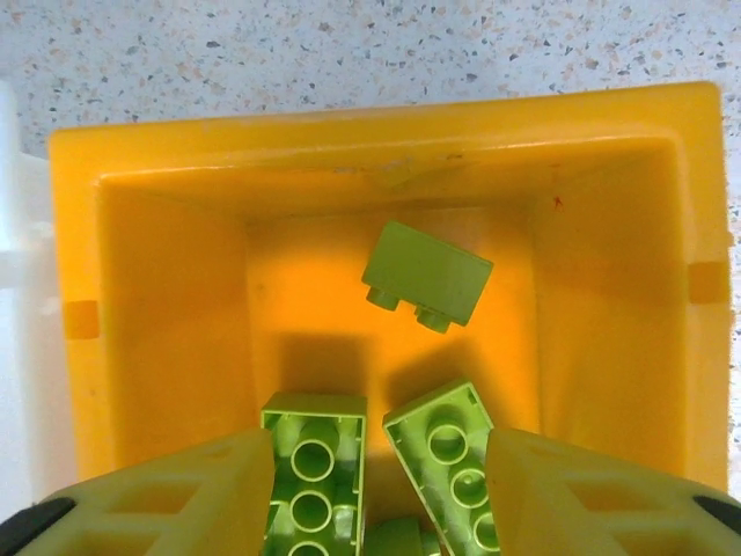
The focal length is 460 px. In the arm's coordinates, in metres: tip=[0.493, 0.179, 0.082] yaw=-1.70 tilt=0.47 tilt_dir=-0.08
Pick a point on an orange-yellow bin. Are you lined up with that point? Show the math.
Orange-yellow bin: pixel (217, 238)
Where the gripper would land: (383, 385)
Offset right in the image ≈ -0.046 m
Offset up in the image ≈ 0.049 m
Image right, in the arm's axes = (cos(yaw), sin(yaw)) = (cos(-1.70), sin(-1.70)) = (-0.129, -0.992)
Image up, in the arm's axes = (-sin(yaw), cos(yaw)) = (0.992, -0.129)
Move = offset right × image right + offset up × image up = -0.046 × (-0.129, -0.992) + 0.049 × (0.992, -0.129) = (0.055, 0.039) m
Target = tip + move = (0.493, 0.179) + (0.055, 0.039) = (0.548, 0.218) m
Length of the move = √(0.055² + 0.039²) = 0.067 m
Lined up (within 0.02 m)? 0.067 ≥ 0.02, so no
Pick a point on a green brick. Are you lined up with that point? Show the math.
Green brick: pixel (438, 433)
Where the gripper would land: (383, 385)
Offset right in the image ≈ 0.018 m
Offset up in the image ≈ -0.014 m
Image right, in the arm's axes = (cos(yaw), sin(yaw)) = (cos(-1.70), sin(-1.70)) = (-0.129, -0.992)
Image up, in the arm's axes = (-sin(yaw), cos(yaw)) = (0.992, -0.129)
Move = offset right × image right + offset up × image up = 0.018 × (-0.129, -0.992) + (-0.014) × (0.992, -0.129) = (-0.016, -0.016) m
Target = tip + move = (0.493, 0.179) + (-0.016, -0.016) = (0.477, 0.163) m
Length of the move = √((-0.016)² + (-0.016)²) = 0.023 m
Lined up (within 0.02 m)? 0.023 ≥ 0.02, so no
